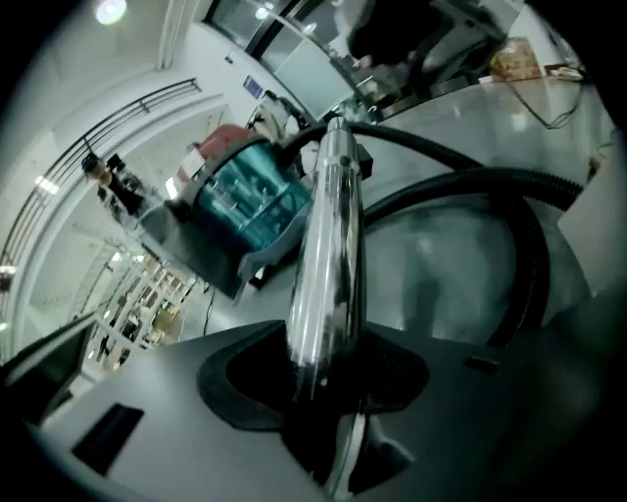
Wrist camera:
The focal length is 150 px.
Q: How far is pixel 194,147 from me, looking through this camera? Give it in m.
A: 0.294 meters.
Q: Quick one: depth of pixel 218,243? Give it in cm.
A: 43.5 centimeters.
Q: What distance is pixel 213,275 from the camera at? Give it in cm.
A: 39.1 centimeters.
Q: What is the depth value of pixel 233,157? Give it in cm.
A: 29.3 centimeters.
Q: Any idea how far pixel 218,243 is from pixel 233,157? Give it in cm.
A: 27.1 centimeters.
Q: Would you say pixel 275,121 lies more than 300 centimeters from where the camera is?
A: Nope.
